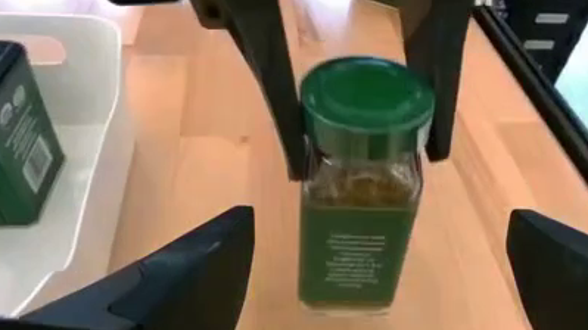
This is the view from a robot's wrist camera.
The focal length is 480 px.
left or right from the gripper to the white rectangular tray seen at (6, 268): left
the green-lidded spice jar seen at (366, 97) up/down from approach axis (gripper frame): up: 1.8 centimetres
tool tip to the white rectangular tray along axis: 10.8 centimetres
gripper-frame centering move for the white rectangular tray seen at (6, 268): left: 17.5 centimetres / down: 8.5 centimetres
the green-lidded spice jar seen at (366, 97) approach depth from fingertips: 5.3 centimetres
